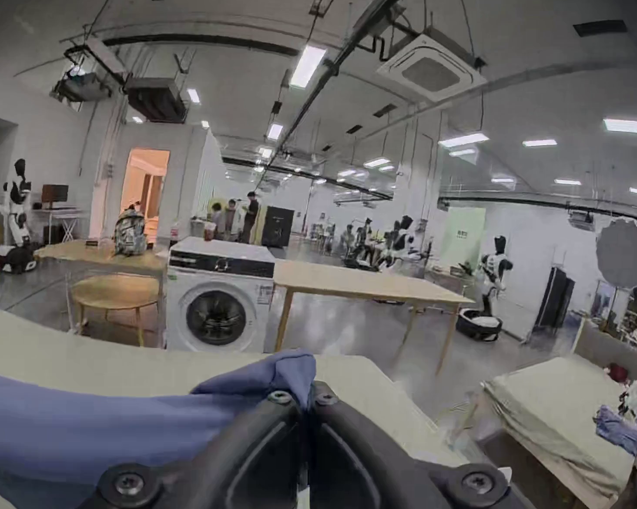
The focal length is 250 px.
Prompt: Find the distance between the spot at (x=304, y=343) and the camera.
Response: 7.9 feet

Prompt: camera to the spot at (x=147, y=88) longer than camera to the spot at (x=158, y=116)? Yes or no?
Response: no

Prompt: How far does the camera sit from the spot at (x=406, y=94)?
Response: 18.5 feet

Prompt: What distance separates the spot at (x=304, y=343) from the spot at (x=147, y=88)?
Response: 17.6 feet

Prompt: From where this photo was taken, how far away is the spot at (x=366, y=226)?
Response: 22.2 feet

Prompt: Is it the case that the spot at (x=331, y=333) is closer to the camera than the spot at (x=475, y=315)? Yes or no?
Response: yes

Prompt: The spot at (x=475, y=315) to the spot at (x=331, y=333), how far?
Response: 7.8 feet

